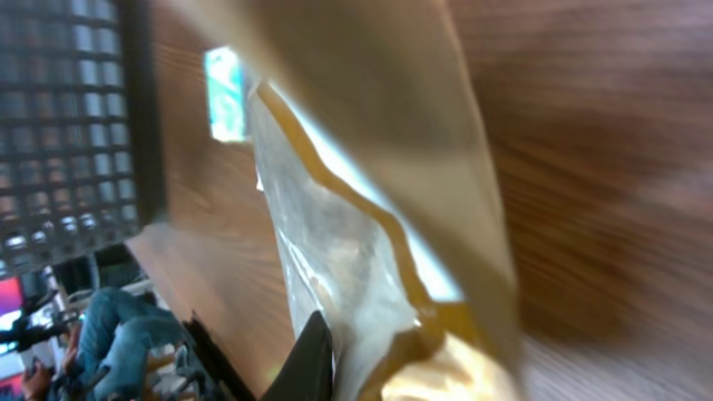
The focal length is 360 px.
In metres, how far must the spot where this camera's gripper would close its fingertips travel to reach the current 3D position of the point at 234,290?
0.352

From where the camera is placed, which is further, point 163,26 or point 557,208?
point 163,26

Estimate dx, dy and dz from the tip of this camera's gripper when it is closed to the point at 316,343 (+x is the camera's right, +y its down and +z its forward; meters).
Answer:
(-0.007, -0.005, -0.021)

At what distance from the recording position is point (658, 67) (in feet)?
0.416

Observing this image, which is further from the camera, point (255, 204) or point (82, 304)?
point (82, 304)

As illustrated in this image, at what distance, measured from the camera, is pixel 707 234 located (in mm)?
125

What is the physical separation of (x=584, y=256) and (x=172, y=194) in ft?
1.634

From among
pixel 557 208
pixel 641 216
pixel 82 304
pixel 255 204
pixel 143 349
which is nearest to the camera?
pixel 641 216

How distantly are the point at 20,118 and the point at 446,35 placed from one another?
0.442m

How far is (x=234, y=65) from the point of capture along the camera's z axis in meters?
0.276

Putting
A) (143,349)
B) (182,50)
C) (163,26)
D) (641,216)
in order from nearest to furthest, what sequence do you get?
(641,216)
(182,50)
(163,26)
(143,349)

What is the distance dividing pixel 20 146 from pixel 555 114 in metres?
0.497

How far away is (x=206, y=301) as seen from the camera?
48.3 centimetres

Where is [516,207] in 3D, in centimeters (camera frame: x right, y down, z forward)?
(7.7, 0.4, 17.0)

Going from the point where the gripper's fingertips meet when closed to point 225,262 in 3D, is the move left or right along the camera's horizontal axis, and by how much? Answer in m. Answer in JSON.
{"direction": "left", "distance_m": 0.148}

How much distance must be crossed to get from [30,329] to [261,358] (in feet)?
9.774

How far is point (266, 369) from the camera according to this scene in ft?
1.274

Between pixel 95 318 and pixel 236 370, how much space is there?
1.901 meters

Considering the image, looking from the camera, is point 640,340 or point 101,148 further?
point 101,148

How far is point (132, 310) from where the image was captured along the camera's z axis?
1.941 m

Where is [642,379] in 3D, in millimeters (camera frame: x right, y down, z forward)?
(118, 74, 146)

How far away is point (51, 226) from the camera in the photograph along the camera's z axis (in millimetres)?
424

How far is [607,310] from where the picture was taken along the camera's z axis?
5.92 inches

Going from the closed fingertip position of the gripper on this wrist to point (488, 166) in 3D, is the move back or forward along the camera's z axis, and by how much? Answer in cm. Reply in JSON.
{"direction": "forward", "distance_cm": 8.0}

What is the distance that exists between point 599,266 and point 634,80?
74 millimetres

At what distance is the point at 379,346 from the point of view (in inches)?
2.87

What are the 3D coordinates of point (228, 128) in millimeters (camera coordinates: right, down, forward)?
(-103, -58, 299)
